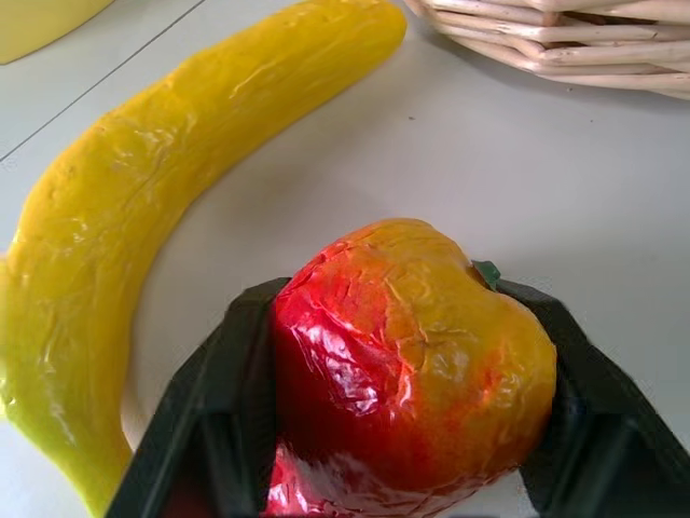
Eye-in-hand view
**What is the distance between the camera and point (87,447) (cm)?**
9.5 cm

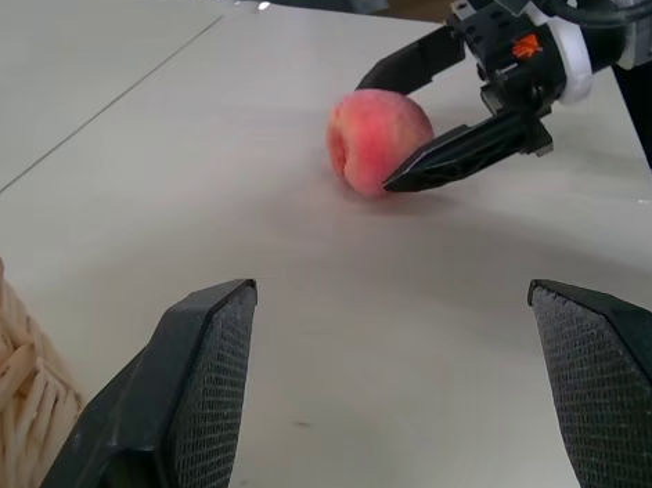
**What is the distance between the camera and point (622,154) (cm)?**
37.9 cm

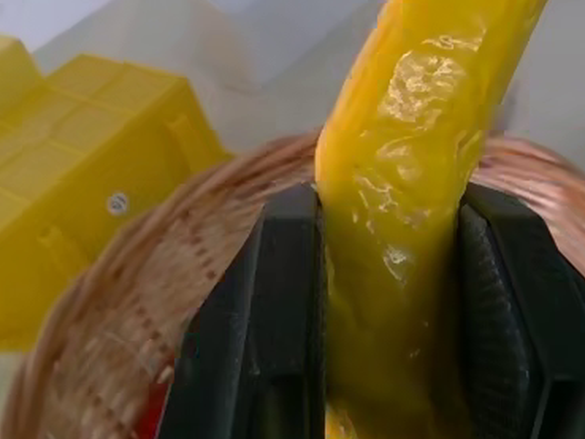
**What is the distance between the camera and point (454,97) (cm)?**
8.1 cm

